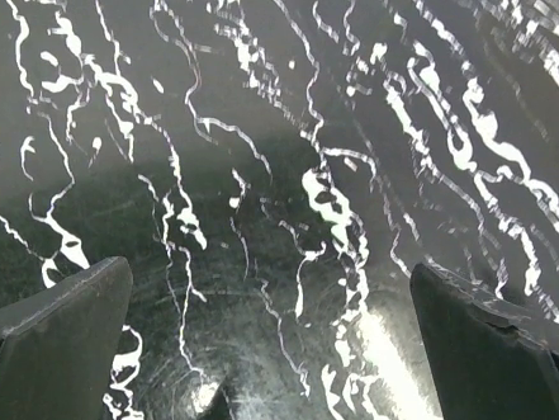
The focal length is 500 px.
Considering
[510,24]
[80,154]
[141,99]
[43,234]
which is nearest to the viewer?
[43,234]

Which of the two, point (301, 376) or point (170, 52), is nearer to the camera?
point (301, 376)

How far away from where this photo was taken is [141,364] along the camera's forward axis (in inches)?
10.01

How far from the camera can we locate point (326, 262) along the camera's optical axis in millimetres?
310

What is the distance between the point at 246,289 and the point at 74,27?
210mm

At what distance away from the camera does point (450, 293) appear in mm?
117

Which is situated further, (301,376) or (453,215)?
(453,215)

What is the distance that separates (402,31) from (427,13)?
43 mm

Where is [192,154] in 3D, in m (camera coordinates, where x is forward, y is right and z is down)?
(0.314, -0.056, -0.035)

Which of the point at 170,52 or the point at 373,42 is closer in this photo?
the point at 170,52

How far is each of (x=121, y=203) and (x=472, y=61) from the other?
12.86 inches

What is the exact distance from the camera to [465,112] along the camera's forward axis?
1.328ft

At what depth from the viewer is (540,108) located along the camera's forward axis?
0.44 m

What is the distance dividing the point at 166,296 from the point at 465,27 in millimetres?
365

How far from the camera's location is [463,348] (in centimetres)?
10.7

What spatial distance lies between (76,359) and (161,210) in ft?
0.61

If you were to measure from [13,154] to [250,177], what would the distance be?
140mm

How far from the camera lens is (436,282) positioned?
0.13m

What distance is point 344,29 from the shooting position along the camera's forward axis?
0.40m

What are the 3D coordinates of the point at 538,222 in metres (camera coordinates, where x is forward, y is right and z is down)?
(0.378, 0.198, 0.010)

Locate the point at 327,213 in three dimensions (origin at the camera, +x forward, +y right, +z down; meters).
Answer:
(0.326, 0.032, 0.003)

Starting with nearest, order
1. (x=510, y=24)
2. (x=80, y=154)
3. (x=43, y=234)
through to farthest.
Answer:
1. (x=43, y=234)
2. (x=80, y=154)
3. (x=510, y=24)

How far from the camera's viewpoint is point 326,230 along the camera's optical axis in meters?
0.32
